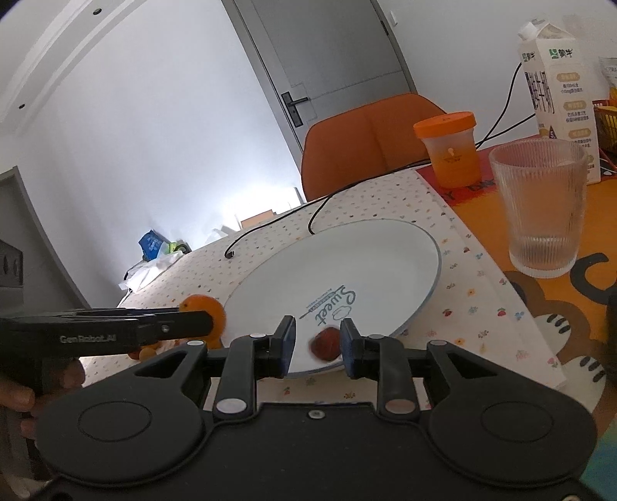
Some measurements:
[request] Give me the range from the camera to the surface at (174, 94). Give it in centimetres. Leave out the unit.
[reply] 152.1
[request] The surface at (130, 276) and the surface at (439, 22): which of them is farther from the lens?
[reply] surface at (130, 276)
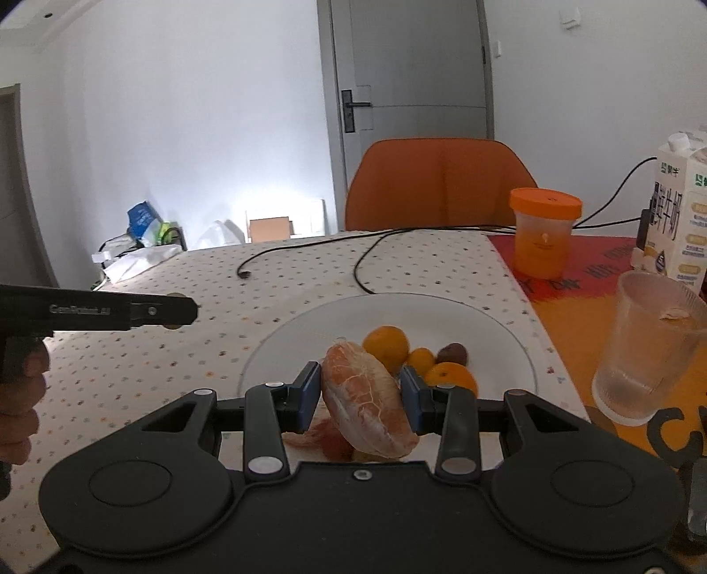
[request] Give me the range from the camera to the surface at (317, 378). Give it in centimetres. Leave out the unit.
[reply] 12.2
[request] The surface at (439, 203) and the surface at (424, 311): which of them is farther from the lens?
[reply] surface at (439, 203)
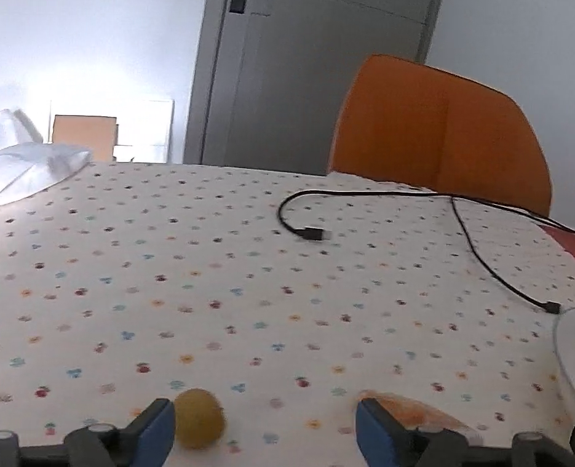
[request] Give me the range from the camera to the surface at (41, 133). Give it in centimetres. Leave out the unit.
[reply] 149.8
[request] The surface at (483, 180) and the surface at (115, 279): which of them is farther from the lens?
[reply] surface at (483, 180)
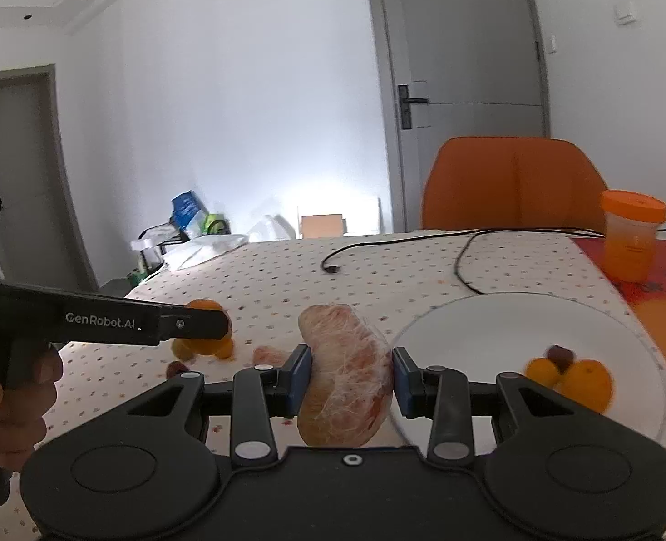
[request] Give me the range from the camera to the surface at (436, 519). Give it in centimetres. Leave out the unit.
[reply] 3.9
[request] The surface at (308, 96) and the surface at (181, 159): which of them is farther from the lens?
[reply] surface at (181, 159)
